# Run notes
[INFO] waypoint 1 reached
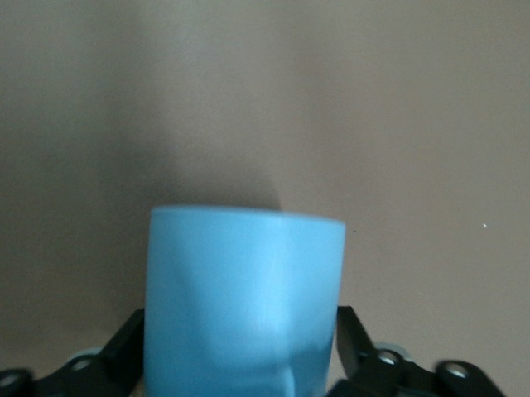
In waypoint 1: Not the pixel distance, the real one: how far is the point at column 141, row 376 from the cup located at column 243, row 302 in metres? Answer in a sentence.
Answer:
The 3D distance between the point at column 141, row 376 and the cup located at column 243, row 302 comes to 0.068 m.
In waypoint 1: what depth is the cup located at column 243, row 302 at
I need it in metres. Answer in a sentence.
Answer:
Measured from the camera, the cup located at column 243, row 302 is 0.104 m away.
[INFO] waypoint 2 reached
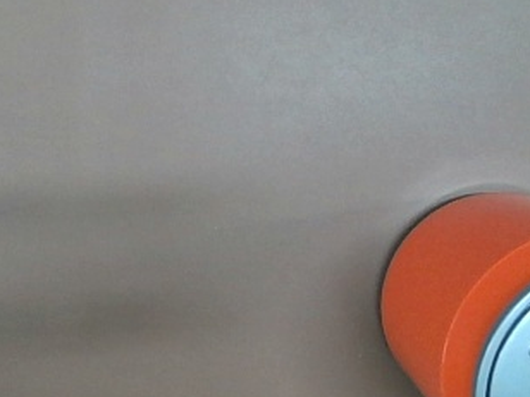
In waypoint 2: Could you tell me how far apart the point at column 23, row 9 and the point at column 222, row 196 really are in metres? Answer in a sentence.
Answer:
The straight-line distance between the point at column 23, row 9 and the point at column 222, row 196 is 0.221 m.
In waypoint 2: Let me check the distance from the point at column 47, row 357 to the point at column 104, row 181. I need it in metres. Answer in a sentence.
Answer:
distance from the point at column 47, row 357 to the point at column 104, row 181 is roughly 0.166 m
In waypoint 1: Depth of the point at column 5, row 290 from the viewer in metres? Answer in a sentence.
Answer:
The range from the camera to the point at column 5, row 290 is 0.144 m.
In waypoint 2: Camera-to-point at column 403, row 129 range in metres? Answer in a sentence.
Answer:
From the lens, the point at column 403, row 129 is about 0.557 m away.
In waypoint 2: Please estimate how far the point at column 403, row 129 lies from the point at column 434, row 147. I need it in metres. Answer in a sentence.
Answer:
The vector from the point at column 403, row 129 to the point at column 434, row 147 has a length of 0.029 m.
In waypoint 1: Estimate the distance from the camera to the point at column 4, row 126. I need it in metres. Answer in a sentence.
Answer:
From the lens, the point at column 4, row 126 is about 0.159 m away.
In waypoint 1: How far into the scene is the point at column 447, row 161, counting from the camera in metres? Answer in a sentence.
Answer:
In camera coordinates, the point at column 447, row 161 has a depth of 0.228 m.
